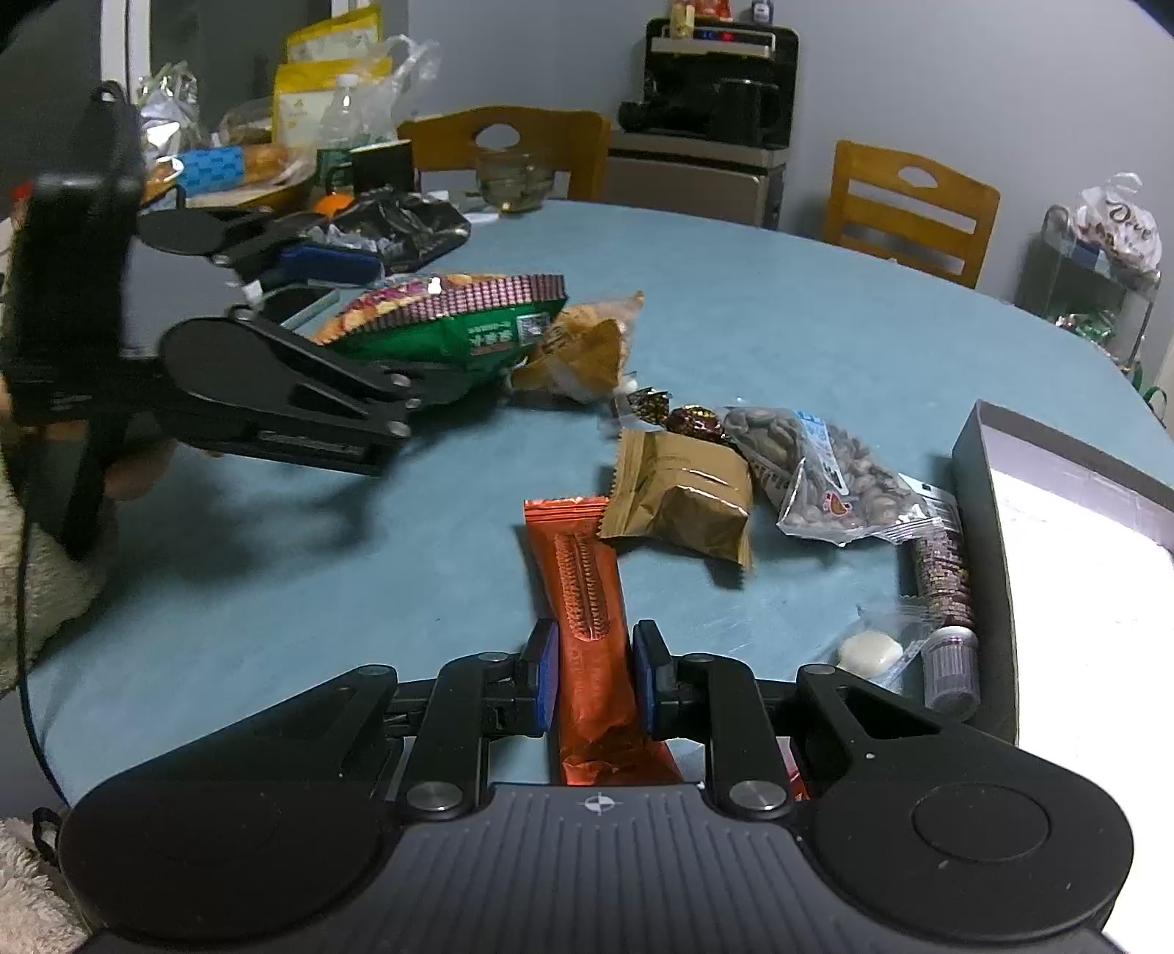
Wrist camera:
> Would you say the brown pouch at pixel (678, 495) is narrower than 30 mm?
A: Yes B: No
B: No
> What horizontal direction, left or right, takes the orange bar wrapper at pixel (587, 609) to the nut packet at pixel (821, 470) in this picture?
A: right B: left
A: right
> which direction does the orange bar wrapper at pixel (587, 609) need to be dragged to reach the box at pixel (980, 470), right or left?
A: left B: right
B: right
> Horizontal position check: is the box at pixel (980, 470) right or left of the brown pouch at pixel (678, 495) in the image?
A: left B: right
B: right
